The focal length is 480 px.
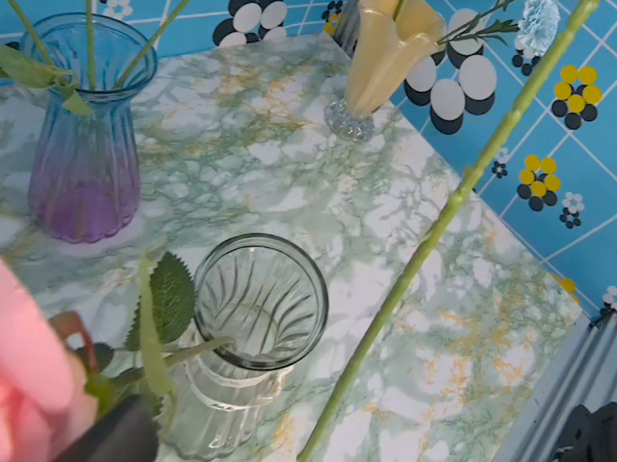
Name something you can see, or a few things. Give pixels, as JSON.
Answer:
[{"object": "long pale green flower stem", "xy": [470, 186]}]

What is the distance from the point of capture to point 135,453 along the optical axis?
109 millimetres

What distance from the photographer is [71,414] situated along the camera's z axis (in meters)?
0.098

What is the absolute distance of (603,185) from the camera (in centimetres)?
73.1

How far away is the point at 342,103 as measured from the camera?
0.826m

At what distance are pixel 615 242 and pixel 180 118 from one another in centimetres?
73.1

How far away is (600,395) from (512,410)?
0.173 m

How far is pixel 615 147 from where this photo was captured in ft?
2.267

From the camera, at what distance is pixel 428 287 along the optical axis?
699mm

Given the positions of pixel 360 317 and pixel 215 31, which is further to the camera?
pixel 215 31

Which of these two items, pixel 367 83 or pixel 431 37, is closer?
pixel 431 37

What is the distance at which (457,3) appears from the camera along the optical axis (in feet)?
2.629

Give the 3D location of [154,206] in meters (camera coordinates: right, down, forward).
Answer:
(-0.188, -0.034, 0.630)

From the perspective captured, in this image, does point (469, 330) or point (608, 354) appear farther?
point (608, 354)

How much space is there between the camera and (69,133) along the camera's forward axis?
463 millimetres

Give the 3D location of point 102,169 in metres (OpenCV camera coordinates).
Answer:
(-0.201, -0.062, 0.501)

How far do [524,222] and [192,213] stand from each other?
1.972ft

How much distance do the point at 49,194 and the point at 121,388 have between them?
0.419 m
